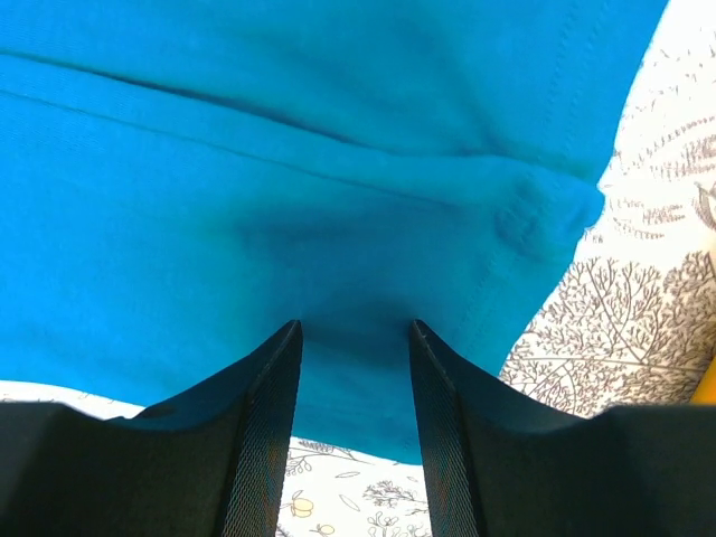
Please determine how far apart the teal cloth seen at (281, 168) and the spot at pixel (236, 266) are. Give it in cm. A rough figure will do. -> Roughly 4 cm in a straight line.
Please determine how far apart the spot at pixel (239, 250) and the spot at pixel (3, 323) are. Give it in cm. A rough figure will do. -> Roughly 10 cm in a straight line.
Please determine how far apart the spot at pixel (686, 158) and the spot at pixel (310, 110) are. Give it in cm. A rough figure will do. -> Roughly 11 cm in a straight line.
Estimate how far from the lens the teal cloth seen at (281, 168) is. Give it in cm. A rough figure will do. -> Looks like 13 cm.
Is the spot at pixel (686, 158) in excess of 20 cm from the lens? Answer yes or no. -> no
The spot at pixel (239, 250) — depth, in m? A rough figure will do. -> It's about 0.14 m away.
